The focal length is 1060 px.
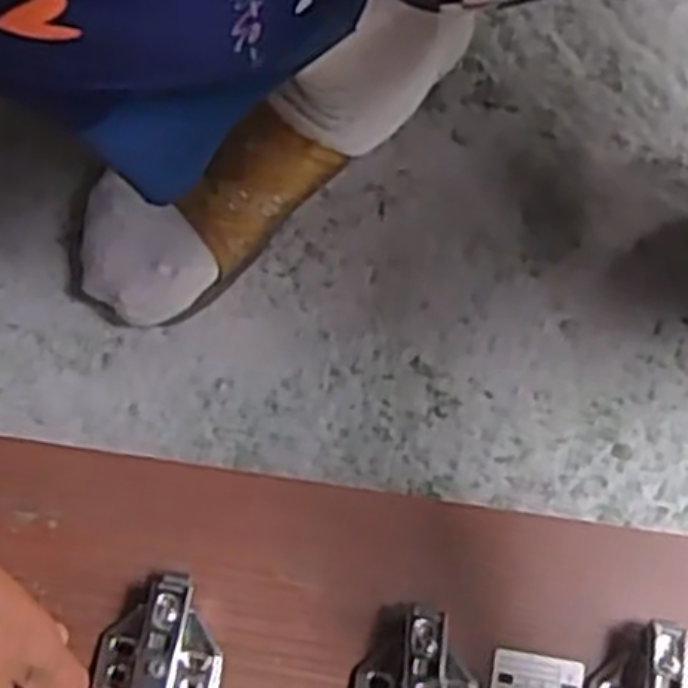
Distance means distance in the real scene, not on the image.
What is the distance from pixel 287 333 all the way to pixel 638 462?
0.591 feet

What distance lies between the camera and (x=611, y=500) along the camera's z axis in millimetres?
514

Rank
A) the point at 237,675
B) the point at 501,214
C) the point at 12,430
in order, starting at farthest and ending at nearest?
the point at 501,214, the point at 12,430, the point at 237,675

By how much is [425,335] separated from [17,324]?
0.201 meters

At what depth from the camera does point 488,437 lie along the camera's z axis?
0.518 metres

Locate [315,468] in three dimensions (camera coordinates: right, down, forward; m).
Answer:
(-0.013, 0.060, 0.505)

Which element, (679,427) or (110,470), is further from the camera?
(679,427)

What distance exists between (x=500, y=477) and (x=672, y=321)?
11.8 centimetres

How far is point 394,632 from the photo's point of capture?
1.512 ft

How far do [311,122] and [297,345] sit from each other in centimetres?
10.5

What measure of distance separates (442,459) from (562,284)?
0.109 meters

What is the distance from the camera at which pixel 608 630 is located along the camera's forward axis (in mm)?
475

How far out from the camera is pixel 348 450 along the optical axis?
510mm

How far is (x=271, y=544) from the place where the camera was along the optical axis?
47.2 centimetres

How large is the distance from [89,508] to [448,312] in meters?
0.200

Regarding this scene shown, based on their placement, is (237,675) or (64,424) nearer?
(237,675)

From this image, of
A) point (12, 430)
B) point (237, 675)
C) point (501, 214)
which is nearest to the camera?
point (237, 675)

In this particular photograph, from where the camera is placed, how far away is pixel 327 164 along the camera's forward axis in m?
0.513

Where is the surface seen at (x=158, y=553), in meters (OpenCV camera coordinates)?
(-0.083, 0.093, 0.463)

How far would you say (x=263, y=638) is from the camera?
45.6 centimetres

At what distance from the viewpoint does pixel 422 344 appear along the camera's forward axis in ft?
1.748

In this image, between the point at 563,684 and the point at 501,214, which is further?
the point at 501,214

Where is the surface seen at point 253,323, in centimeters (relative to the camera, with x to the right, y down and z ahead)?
(-4.5, -0.9, 52.7)
